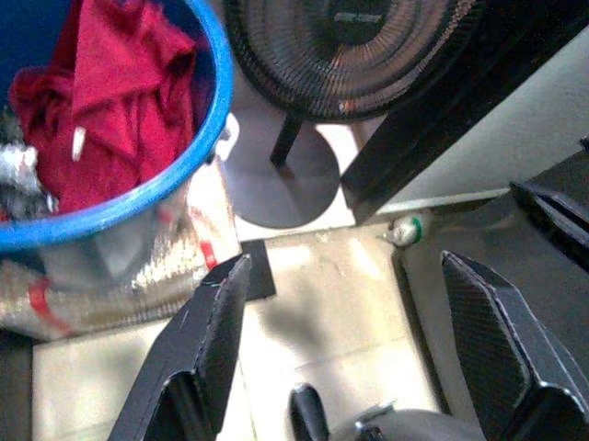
Point to a bucket, then give the depth in centimeters. Write N/A for anything that's not in the picture. Answer: <206, 129>, 29.7 cm
What distance is point <432, 154> from the camera at in centimeters? Just the number. Answer: 67.5
Give me the range from the camera to point <314, 304>. [centimeters] Just the number. Answer: 86.7
